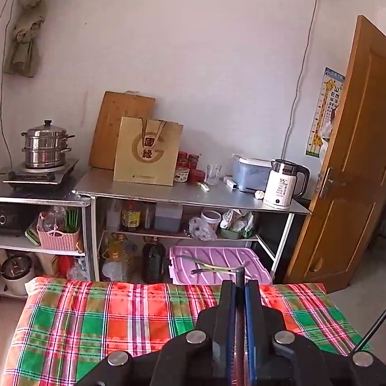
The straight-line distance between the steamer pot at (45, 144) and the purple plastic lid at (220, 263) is 1.13 m.
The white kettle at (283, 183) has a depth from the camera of 1.20 m.
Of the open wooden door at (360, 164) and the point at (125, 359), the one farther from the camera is the open wooden door at (360, 164).
